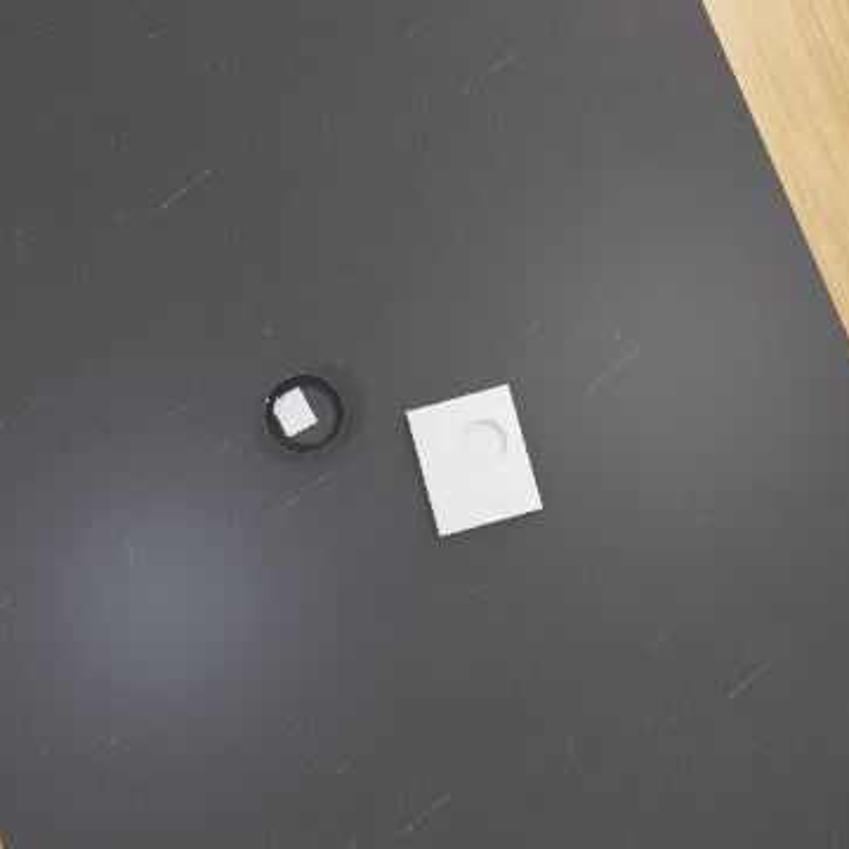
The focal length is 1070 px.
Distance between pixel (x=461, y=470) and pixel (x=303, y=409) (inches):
6.8 in
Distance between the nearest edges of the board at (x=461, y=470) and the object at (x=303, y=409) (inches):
2.4 in
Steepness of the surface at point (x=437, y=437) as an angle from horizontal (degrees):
0 degrees
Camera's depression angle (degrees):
84 degrees
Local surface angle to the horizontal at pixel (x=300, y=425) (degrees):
1 degree
